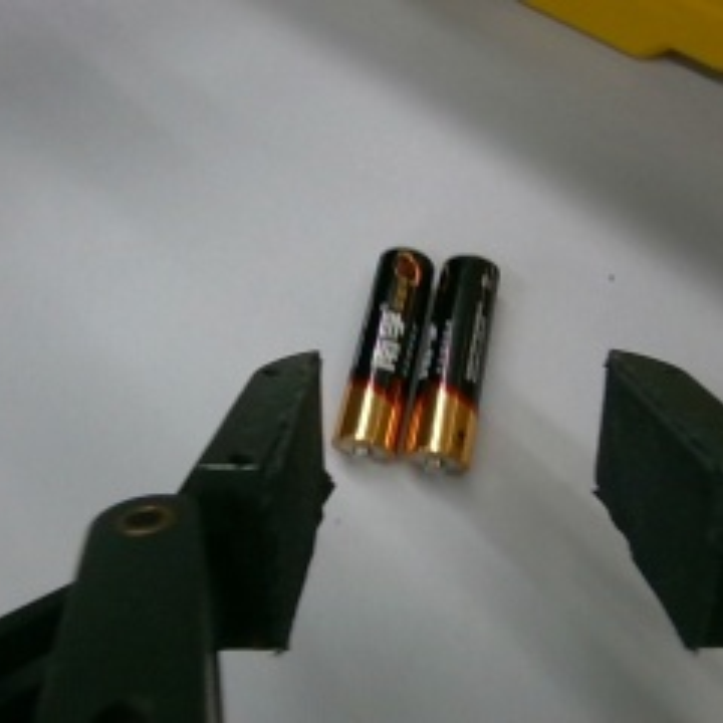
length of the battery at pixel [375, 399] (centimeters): 4.8
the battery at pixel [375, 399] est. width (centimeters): 1.3
